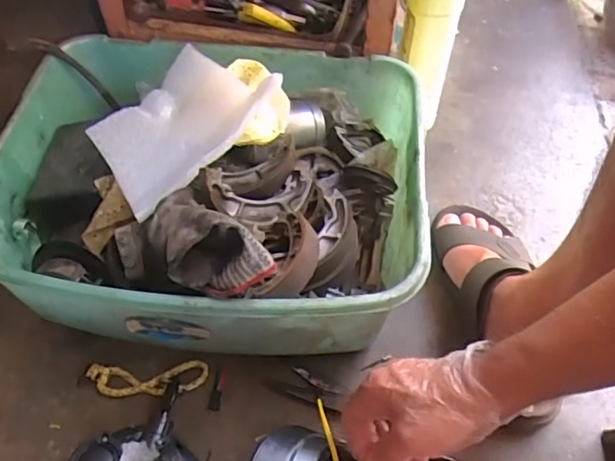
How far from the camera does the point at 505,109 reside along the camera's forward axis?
2.824 ft

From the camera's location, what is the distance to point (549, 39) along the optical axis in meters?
0.99

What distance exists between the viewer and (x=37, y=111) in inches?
24.22

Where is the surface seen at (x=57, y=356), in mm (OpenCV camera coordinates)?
(-271, 137, 590)

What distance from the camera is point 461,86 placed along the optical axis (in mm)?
889

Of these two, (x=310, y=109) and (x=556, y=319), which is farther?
(x=310, y=109)

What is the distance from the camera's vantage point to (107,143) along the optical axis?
22.26 inches

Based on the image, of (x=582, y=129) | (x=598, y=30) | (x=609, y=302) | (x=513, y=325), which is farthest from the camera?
(x=598, y=30)

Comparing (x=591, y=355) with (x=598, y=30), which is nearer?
(x=591, y=355)

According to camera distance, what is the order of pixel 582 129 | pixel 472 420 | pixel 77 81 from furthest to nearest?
pixel 582 129 > pixel 77 81 > pixel 472 420

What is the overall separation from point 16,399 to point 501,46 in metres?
0.91

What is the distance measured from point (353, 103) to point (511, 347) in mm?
423

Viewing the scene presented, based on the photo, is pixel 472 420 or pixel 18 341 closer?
pixel 472 420

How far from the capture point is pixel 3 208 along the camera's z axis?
56.1 cm

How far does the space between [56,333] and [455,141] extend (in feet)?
1.96

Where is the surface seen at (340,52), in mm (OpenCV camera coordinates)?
(39, -212, 648)

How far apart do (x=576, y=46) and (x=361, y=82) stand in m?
0.55

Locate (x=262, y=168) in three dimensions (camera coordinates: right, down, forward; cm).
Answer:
(-4.7, -6.4, 56.5)

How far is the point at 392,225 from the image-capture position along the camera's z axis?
610mm

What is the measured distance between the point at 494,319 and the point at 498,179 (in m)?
0.30

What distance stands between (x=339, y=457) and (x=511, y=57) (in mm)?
764

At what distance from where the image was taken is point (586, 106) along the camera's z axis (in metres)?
0.86

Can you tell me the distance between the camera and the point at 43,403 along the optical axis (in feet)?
1.85
